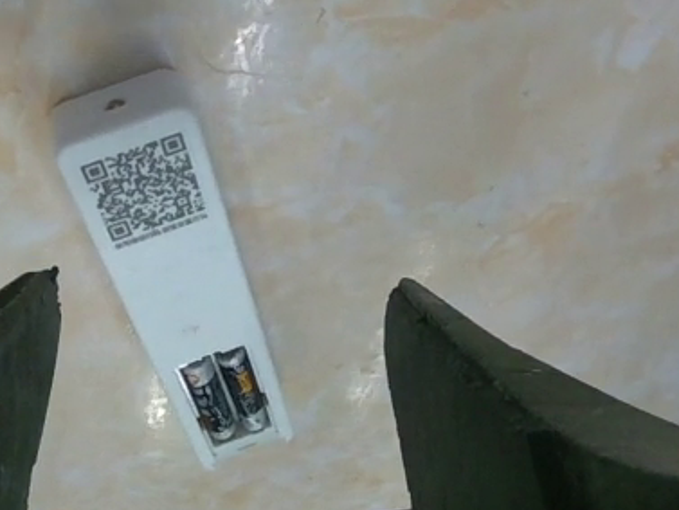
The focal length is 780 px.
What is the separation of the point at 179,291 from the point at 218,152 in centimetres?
4.0

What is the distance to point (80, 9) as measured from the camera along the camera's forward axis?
0.17 m

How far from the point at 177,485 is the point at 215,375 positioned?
0.298 ft

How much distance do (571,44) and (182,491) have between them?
221 millimetres

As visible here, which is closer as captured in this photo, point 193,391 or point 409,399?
point 409,399

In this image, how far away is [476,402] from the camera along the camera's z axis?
0.328 feet

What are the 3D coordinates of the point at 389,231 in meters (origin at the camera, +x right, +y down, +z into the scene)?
(0.015, -0.008, 0.260)

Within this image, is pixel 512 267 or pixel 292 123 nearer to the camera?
pixel 292 123

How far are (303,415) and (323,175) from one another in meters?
0.12

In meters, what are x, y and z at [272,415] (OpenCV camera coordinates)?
(-0.024, 0.054, 0.269)

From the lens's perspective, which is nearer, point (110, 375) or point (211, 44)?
point (211, 44)

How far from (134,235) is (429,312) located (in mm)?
95

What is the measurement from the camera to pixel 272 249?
0.806ft

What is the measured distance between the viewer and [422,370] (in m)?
0.12

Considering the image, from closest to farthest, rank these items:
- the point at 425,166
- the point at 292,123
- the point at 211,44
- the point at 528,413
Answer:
the point at 528,413, the point at 211,44, the point at 292,123, the point at 425,166

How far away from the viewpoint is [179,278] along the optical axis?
0.21 meters

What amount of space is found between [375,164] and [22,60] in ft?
0.36

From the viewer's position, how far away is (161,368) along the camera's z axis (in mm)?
232

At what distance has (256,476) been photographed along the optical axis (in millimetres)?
330

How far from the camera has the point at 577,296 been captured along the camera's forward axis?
32.5cm

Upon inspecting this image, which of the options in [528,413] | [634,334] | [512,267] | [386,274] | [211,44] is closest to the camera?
[528,413]

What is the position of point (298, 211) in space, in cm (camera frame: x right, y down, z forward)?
(-1.3, -1.3, 23.9)

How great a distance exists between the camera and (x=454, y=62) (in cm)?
22.3
